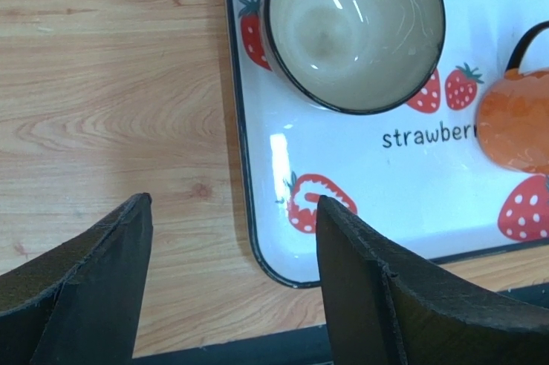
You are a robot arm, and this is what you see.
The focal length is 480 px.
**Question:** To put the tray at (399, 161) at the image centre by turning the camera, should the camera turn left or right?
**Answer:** right

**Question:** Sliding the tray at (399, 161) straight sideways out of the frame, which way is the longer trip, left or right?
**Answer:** left

